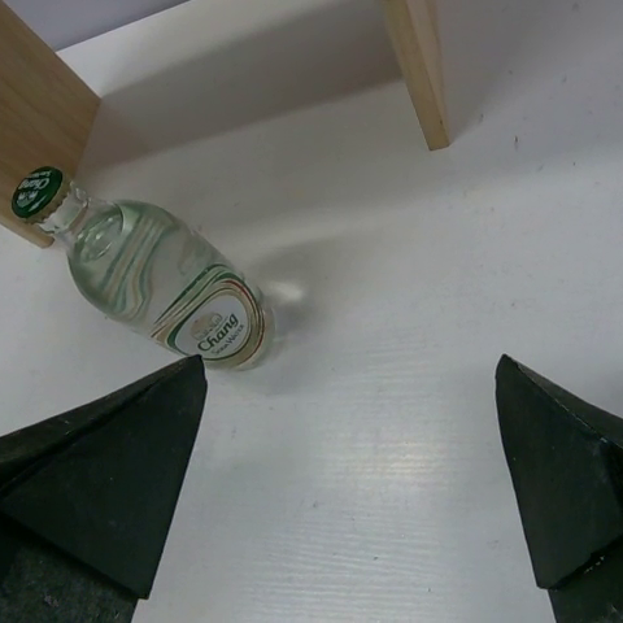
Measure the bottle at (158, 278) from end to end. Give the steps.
Physical span: about 17.0 cm
Endpoints: (21, 182), (264, 352)
Apparent span = sqrt((264 - 21)^2 + (352 - 182)^2) = 297 px
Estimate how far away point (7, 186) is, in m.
0.450
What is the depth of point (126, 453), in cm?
10.2
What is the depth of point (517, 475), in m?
0.127
